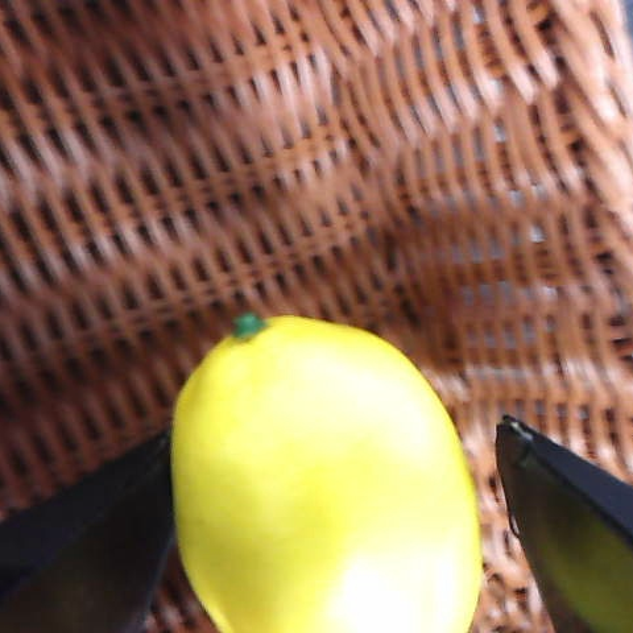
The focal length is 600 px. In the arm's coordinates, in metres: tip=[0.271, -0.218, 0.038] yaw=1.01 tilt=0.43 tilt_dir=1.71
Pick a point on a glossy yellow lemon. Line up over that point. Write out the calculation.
Glossy yellow lemon: at (323, 488)
Spot straight below the gripper: (345, 438)
Offset right in the picture ~ -0.015 m
Offset up in the picture ~ 0.001 m
Picture right, in the arm's axes = (cos(yaw), sin(yaw)) = (cos(1.01), sin(1.01)) = (0.532, 0.847)
Picture up, in the arm's axes = (-sin(yaw), cos(yaw)) = (-0.847, 0.532)
Move = offset right * picture right + offset up * picture up = -0.015 * (0.532, 0.847) + 0.001 * (-0.847, 0.532) = (-0.009, -0.012) m
New position = tip + move = (0.271, -0.218) + (-0.009, -0.012) = (0.262, -0.230) m
Length of the move = sqrt((-0.009)**2 + (-0.012)**2) = 0.015 m
Already lined up (within 0.02 m)? 0.015 < 0.02, so yes
